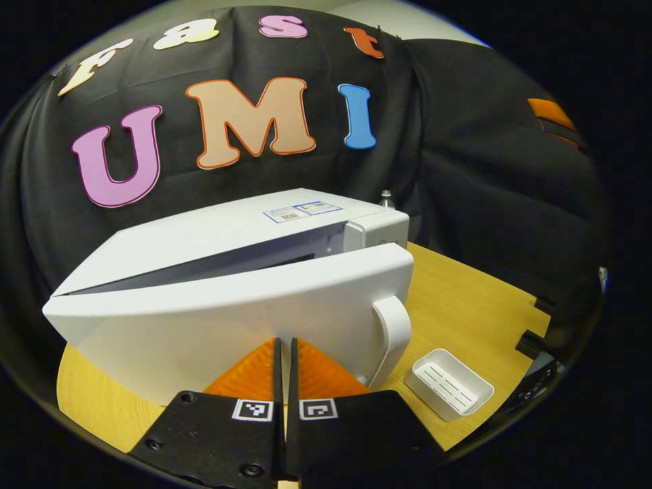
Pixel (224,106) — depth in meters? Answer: 0.423 m
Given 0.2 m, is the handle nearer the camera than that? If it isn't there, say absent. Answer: Yep
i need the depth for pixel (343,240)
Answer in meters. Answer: 0.236 m
